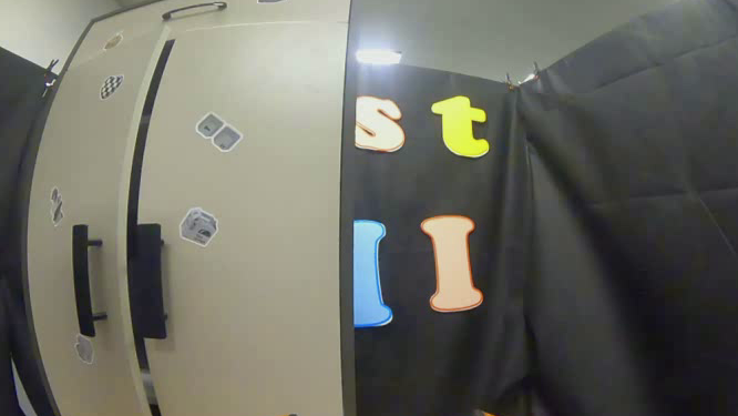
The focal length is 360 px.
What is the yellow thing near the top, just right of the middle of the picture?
A letter t cutout
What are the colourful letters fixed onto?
The colourful letters are on a black fabric backdrop.
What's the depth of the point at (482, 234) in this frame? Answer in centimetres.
~106.4 centimetres
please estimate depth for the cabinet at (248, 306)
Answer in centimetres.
~36.6 centimetres
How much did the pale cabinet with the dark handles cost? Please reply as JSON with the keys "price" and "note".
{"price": null, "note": "The photo doesn't show what the cabinet cost, so I can't tell."}
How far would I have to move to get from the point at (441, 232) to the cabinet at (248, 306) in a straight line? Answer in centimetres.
~74.6 centimetres
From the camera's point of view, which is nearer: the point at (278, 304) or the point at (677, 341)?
the point at (278, 304)
